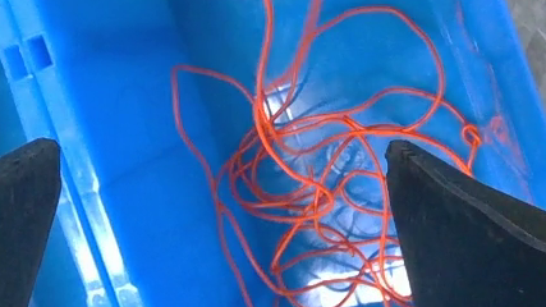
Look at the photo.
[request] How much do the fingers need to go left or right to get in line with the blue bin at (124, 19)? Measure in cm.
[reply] Probably 4.6 centimeters left.
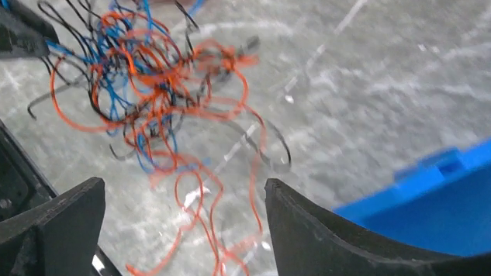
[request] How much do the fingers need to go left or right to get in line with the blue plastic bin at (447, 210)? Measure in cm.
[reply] Probably 20.9 centimeters right.
